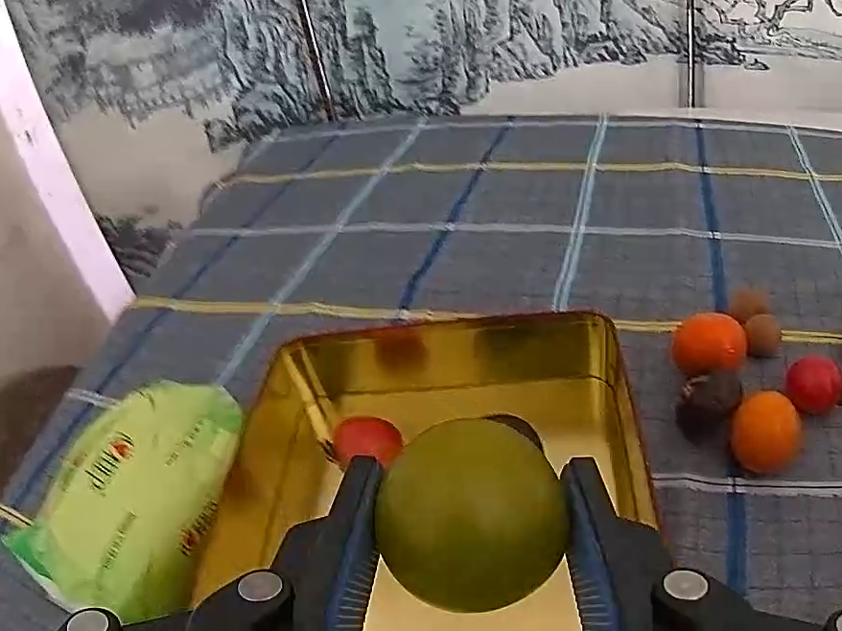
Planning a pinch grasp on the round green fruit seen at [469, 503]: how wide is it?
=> About 1.3 inches
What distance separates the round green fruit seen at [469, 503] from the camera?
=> About 3.7 inches
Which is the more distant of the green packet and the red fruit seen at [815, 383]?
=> The red fruit
